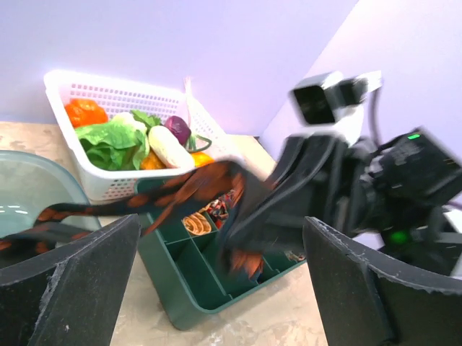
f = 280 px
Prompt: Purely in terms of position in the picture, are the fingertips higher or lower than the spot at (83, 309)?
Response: Higher

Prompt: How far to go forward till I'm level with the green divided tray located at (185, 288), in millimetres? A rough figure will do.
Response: 50 millimeters

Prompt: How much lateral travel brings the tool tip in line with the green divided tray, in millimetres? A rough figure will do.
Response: Left: 56 millimeters

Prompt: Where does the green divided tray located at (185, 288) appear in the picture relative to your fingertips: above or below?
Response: Below

